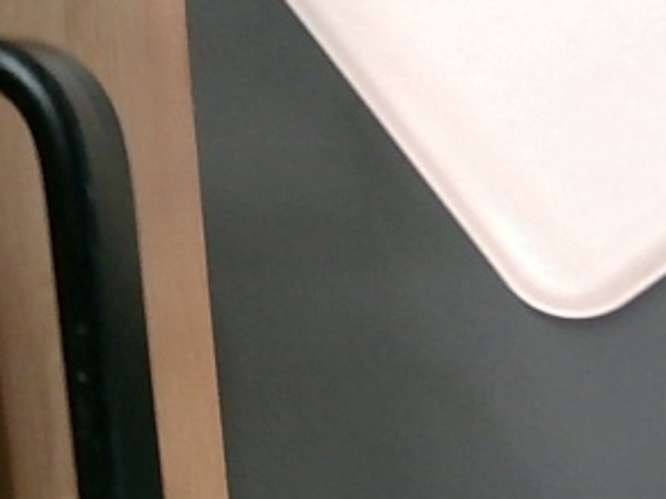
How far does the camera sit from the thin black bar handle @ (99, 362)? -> approx. 12.1 cm
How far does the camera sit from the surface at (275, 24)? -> approx. 39.5 cm
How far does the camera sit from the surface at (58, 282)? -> approx. 12.2 cm
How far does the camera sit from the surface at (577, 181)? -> approx. 36.7 cm
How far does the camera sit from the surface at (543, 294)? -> approx. 37.9 cm
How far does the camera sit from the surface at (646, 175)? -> approx. 35.8 cm
